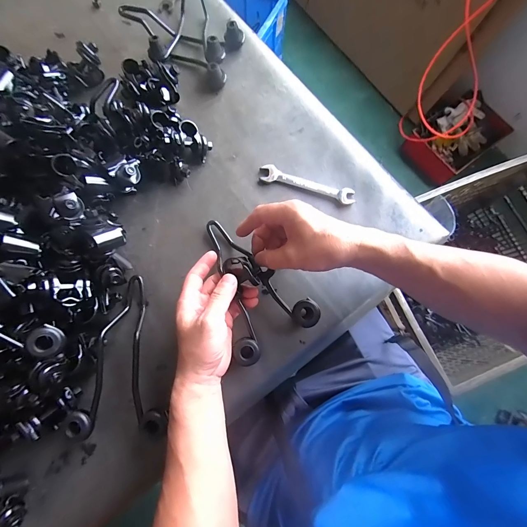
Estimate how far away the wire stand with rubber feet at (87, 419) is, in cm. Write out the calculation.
Edges: (137, 274), (149, 434)
True size across the view ≈ 19.9 cm
Size in the image = √((149 - 137)² + (434 - 274)²) = 160 px
Focal length ≈ 280 px
Distance from the camera = focal length × true size / size in the image = 280 × 19.9 / 160 = 34.8 cm
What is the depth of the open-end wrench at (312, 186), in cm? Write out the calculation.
Edges: (259, 171), (353, 197)
True size across the view ≈ 14.7 cm
Size in the image = √((353 - 259)² + (197 - 171)²) = 98 px
Distance from the camera = focal length × true size / size in the image = 280 × 14.7 / 98 = 42.0 cm
